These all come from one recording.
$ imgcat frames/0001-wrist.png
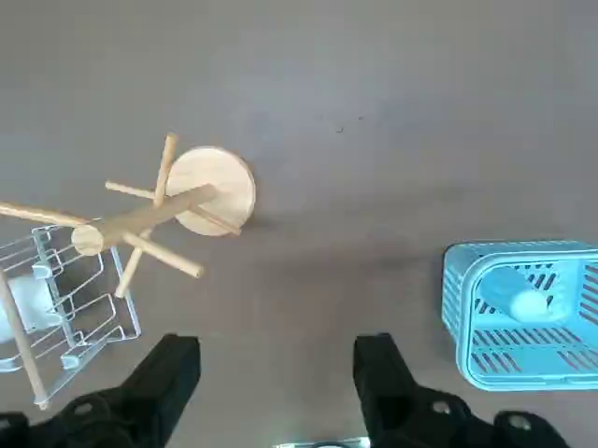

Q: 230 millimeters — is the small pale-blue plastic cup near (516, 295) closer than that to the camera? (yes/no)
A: no
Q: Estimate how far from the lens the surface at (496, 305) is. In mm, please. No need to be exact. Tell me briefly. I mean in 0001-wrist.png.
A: It's roughly 596 millimeters from the lens.
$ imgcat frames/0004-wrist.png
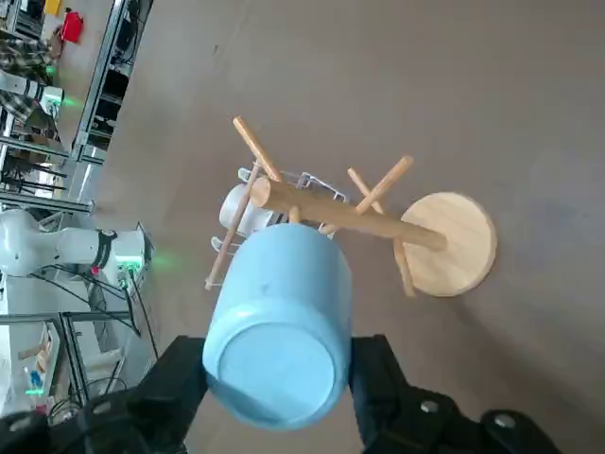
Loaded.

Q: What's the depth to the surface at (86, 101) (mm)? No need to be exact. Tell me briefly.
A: I'd say 2186 millimeters.
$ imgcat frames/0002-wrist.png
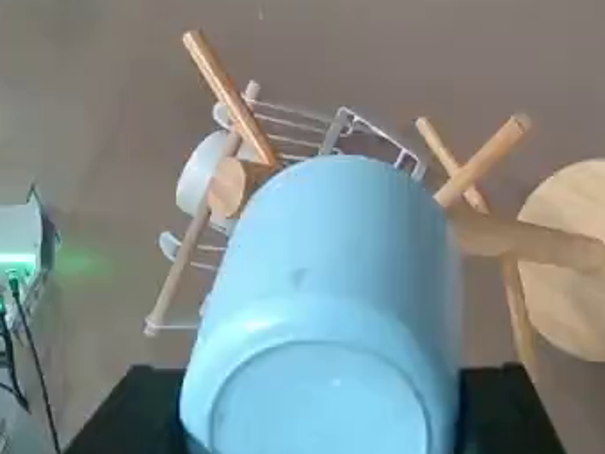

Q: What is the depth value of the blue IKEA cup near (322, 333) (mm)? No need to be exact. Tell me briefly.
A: Around 117 millimeters.
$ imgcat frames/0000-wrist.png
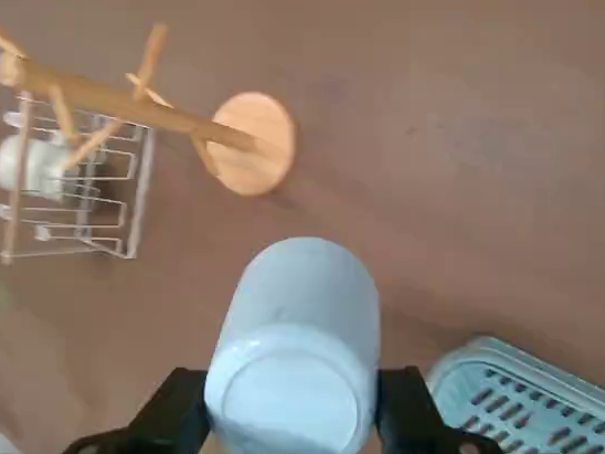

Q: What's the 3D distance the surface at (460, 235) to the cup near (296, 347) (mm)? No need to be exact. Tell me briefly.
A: roughly 453 millimeters
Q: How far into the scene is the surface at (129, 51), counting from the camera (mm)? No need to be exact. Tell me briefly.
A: 751 millimeters.
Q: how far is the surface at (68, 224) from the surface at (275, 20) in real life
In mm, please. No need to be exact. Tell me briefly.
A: About 533 millimeters, straight-line.
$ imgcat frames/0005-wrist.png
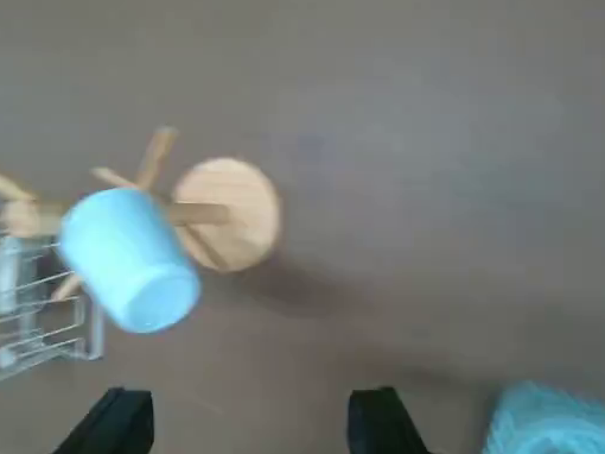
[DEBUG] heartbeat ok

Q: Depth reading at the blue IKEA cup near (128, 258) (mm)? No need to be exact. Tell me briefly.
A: Roughly 286 millimeters.
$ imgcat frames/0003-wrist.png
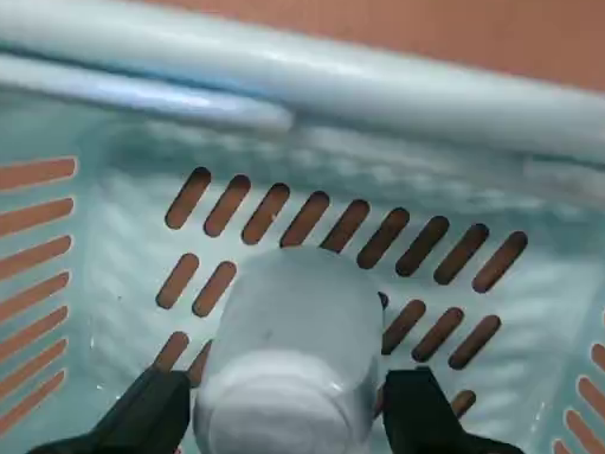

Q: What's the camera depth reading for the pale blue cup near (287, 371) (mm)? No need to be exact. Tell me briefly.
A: Its depth is about 128 millimeters.
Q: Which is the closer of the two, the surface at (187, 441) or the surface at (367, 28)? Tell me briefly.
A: Closer: the surface at (367, 28)
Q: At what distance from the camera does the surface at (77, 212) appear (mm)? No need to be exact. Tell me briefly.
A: I'd say 204 millimeters.
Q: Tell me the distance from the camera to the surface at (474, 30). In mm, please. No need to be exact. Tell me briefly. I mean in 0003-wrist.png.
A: Maybe 187 millimeters.
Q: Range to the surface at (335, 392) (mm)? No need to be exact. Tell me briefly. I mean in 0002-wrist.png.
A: I'd estimate 121 millimeters.
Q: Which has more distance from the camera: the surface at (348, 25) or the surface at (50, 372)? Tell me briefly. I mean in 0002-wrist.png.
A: The surface at (50, 372) lies farther out.
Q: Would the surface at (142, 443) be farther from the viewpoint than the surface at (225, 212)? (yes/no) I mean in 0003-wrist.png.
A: no
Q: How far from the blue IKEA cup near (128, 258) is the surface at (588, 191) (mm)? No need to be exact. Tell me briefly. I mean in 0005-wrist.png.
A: About 488 millimeters.
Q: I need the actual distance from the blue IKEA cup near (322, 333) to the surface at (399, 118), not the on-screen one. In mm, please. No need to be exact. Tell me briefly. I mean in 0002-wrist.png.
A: Best guess: 577 millimeters.
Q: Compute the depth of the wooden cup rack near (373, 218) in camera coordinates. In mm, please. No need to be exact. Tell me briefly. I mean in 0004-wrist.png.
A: Its depth is about 393 millimeters.
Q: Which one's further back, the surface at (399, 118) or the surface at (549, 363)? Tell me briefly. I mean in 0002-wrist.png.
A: The farther one is the surface at (399, 118).
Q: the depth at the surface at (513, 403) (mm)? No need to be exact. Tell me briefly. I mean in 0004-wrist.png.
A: Maybe 444 millimeters.
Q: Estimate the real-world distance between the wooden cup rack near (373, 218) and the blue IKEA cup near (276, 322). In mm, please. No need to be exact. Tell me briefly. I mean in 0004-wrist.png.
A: Straight line: 293 millimeters.
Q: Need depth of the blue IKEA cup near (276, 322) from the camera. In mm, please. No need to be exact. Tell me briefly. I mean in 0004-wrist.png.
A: Around 114 millimeters.
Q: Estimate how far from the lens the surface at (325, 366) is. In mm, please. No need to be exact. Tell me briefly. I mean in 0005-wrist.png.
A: Close to 597 millimeters.
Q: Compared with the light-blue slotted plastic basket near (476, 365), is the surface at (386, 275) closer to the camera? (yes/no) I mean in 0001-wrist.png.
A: no
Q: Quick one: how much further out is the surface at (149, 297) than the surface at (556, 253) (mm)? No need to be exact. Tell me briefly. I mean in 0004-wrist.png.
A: 760 millimeters behind.
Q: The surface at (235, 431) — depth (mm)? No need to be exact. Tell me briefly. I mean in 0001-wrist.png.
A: The surface at (235, 431) sits about 714 millimeters away.
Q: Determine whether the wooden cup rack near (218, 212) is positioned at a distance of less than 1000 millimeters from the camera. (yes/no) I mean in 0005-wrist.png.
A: yes
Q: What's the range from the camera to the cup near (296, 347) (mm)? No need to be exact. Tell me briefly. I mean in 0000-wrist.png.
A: The camera is 113 millimeters from the cup near (296, 347).
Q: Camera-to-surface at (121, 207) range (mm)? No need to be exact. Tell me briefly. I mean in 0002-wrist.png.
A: About 1089 millimeters.
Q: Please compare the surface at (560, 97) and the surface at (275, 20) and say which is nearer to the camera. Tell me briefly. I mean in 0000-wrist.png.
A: The surface at (560, 97) is closer to the camera.
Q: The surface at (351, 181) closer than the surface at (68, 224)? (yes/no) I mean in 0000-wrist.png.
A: yes
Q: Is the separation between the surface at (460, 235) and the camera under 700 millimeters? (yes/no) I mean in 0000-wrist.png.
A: yes
